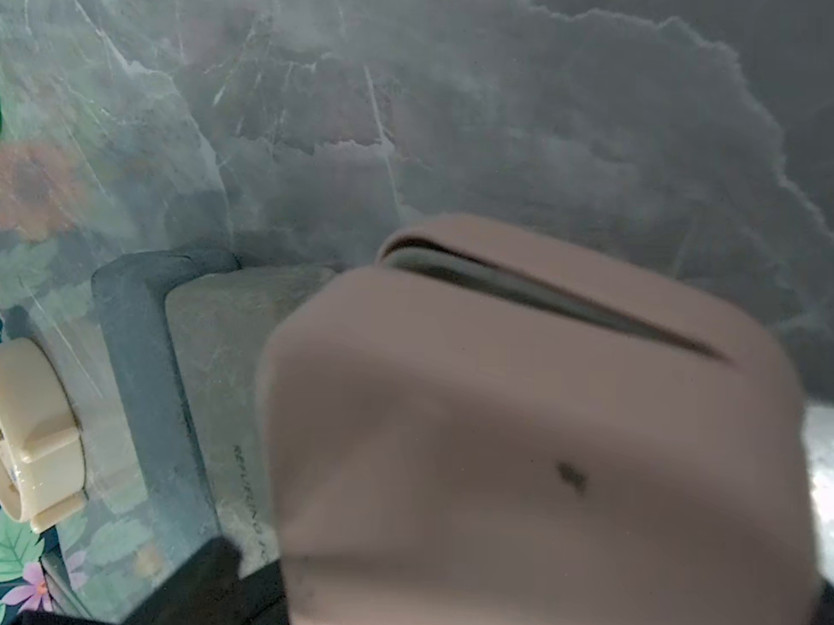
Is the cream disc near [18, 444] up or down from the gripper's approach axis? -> down
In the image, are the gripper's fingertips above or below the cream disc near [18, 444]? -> below
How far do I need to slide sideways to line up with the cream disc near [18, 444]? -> left: 30.6 cm
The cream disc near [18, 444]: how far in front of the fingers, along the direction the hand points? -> 22.5 cm
